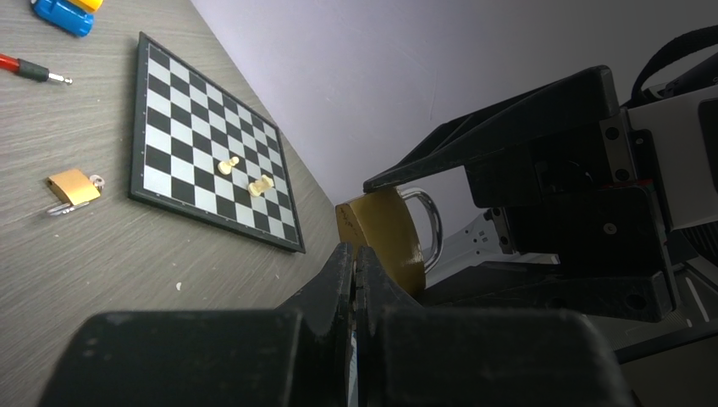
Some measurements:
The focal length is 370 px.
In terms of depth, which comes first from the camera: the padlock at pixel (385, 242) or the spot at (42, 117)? The padlock at pixel (385, 242).
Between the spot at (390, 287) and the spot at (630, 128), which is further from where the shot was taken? The spot at (630, 128).
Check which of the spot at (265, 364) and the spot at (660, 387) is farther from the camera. The spot at (660, 387).
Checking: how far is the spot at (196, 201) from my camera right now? 0.496 metres.
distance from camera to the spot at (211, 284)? 0.473 metres.
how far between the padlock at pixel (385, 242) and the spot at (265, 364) 0.165 metres.
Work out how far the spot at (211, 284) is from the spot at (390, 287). 0.436 metres.
